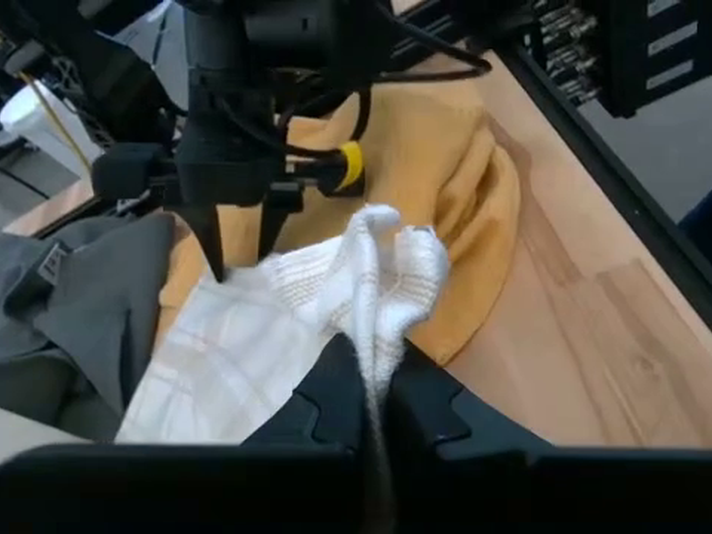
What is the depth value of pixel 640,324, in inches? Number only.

10.7

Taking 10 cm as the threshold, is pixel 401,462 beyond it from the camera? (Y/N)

N

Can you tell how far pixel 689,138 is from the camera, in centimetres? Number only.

126.7

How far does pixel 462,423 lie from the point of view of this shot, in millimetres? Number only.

64

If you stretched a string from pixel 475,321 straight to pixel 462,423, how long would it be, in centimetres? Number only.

25.5

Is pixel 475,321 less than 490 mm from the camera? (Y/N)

Y

